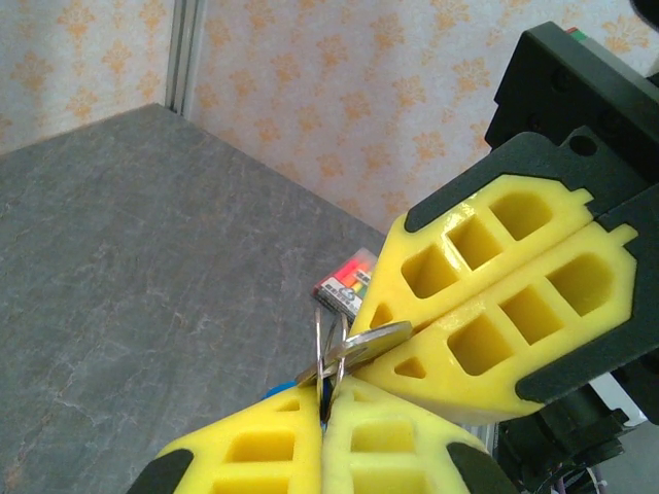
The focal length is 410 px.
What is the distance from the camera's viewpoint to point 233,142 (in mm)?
831

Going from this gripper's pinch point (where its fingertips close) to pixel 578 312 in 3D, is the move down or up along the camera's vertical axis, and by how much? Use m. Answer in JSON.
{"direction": "up", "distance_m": 0.021}

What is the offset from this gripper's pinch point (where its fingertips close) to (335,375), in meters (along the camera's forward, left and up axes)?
(-0.009, -0.001, 0.008)

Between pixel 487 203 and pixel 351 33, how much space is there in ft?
2.087

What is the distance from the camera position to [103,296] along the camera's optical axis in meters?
0.450

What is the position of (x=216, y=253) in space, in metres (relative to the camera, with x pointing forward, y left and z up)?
(0.556, 0.148, -0.008)

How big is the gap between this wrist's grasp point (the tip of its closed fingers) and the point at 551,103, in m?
0.094

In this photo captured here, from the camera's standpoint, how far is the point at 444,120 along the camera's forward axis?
64.9 centimetres

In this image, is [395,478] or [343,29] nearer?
[395,478]

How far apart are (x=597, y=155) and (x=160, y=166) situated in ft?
2.146

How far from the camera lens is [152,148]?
67.1 cm

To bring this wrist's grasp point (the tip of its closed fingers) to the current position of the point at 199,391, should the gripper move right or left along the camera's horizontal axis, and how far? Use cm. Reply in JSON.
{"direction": "left", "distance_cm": 12.9}

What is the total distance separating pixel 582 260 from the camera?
3.30 inches

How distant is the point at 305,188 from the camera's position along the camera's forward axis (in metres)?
0.747

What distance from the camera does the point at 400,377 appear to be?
0.288 feet

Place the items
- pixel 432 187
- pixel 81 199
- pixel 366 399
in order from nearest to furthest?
pixel 366 399
pixel 81 199
pixel 432 187

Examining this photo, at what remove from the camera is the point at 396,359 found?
3.50 inches

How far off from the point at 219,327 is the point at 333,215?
0.317 metres

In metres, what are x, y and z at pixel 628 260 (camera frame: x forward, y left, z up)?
(0.080, -0.060, -0.003)

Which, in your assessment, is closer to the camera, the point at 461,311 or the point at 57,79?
the point at 461,311

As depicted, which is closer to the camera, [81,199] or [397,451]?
[397,451]

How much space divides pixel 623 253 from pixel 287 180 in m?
0.687

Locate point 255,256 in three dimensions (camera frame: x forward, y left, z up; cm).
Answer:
(57.8, 9.8, -1.3)

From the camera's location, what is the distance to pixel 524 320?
89 mm

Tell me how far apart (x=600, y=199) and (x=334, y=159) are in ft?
2.278

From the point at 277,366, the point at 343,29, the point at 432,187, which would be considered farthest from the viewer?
the point at 432,187

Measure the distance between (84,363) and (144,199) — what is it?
26.5 centimetres
